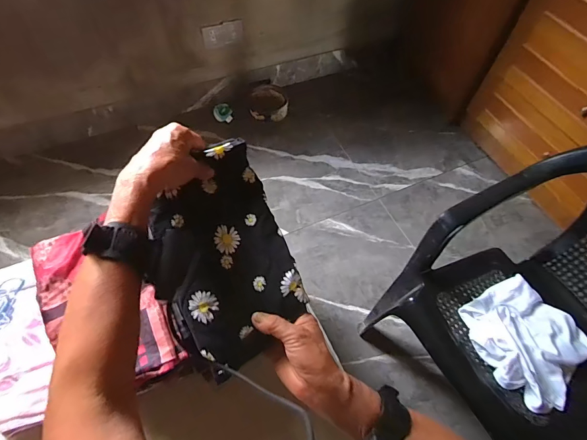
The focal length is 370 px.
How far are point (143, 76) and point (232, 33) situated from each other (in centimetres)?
44.8

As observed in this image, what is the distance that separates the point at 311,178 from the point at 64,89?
42.97 inches

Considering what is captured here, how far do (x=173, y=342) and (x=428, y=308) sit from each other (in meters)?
0.597

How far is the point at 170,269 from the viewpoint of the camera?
36.8 cm

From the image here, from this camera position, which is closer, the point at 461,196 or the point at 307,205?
the point at 307,205

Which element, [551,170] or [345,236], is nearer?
[551,170]

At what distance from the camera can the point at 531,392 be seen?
77.4cm

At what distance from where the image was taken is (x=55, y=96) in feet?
4.914

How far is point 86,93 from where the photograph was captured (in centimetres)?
155.4

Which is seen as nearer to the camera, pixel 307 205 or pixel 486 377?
pixel 486 377

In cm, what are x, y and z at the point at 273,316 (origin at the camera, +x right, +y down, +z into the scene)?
(-2.3, 11.0, 42.0)

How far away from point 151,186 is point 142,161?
33 mm

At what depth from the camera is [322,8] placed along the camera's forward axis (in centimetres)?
195.9

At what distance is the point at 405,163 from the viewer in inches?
76.03

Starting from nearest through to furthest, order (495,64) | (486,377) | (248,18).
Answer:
(486,377), (248,18), (495,64)

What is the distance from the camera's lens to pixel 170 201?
44.8 cm

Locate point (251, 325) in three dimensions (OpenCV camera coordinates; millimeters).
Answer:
(-48, 120, 422)

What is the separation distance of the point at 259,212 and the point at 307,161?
4.417ft

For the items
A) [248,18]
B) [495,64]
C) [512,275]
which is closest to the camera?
[512,275]

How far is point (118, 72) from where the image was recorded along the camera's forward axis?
155.4cm

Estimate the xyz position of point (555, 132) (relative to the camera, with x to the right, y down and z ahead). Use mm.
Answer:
(1263, -422, 1767)

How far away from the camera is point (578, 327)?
88.0 cm

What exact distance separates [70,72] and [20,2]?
281 millimetres
